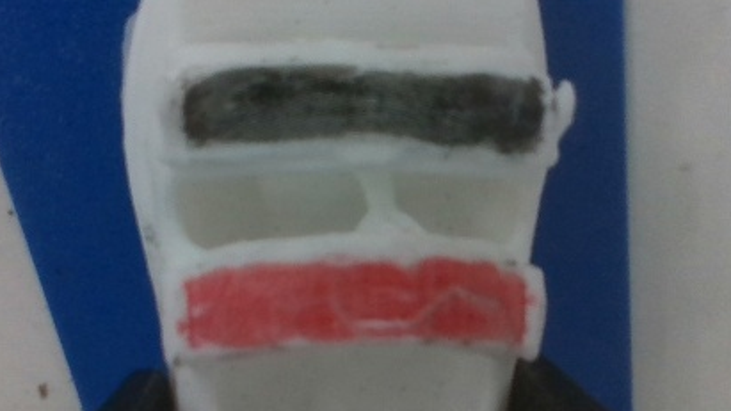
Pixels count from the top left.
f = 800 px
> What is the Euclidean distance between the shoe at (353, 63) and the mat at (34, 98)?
7.3 centimeters.
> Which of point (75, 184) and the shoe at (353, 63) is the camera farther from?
Point (75, 184).
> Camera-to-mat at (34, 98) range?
13.6 centimeters.
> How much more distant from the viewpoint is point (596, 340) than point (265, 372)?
7.7 centimeters.
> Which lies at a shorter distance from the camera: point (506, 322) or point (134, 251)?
Point (506, 322).
